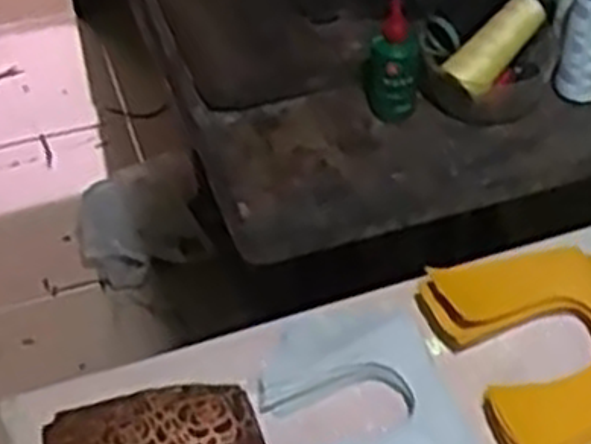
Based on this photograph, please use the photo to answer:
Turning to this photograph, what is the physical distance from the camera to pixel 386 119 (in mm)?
982

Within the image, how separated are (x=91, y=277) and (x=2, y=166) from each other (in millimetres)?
400

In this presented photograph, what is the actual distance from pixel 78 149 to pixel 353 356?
156.3 centimetres

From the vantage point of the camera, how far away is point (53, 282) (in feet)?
6.31

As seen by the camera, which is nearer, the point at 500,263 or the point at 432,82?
the point at 500,263

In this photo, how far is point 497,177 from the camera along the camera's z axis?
928 millimetres

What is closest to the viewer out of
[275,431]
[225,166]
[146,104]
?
[275,431]

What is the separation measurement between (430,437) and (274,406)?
108mm

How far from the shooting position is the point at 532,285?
780mm

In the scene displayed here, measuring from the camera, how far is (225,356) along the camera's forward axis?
779mm

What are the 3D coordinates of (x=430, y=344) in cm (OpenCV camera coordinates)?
(9.6, 8.6, 77.1)

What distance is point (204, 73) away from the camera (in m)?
1.00

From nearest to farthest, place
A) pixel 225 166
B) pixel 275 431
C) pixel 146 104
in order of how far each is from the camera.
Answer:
pixel 275 431 → pixel 225 166 → pixel 146 104

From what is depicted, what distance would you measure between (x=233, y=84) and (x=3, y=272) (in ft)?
3.41

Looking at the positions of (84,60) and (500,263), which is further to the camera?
(84,60)

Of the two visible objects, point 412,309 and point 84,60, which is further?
point 84,60

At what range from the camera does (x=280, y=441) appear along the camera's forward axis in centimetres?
74.2

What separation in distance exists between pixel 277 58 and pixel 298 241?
21.2 centimetres

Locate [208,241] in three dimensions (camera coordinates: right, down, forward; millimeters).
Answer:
(-140, 30, 1829)

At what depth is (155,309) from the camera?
74.50 inches

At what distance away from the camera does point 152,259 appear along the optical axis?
185.6cm

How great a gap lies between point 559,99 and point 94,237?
3.469ft

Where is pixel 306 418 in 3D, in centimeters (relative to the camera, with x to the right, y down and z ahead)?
(0.8, 13.3, 74.8)
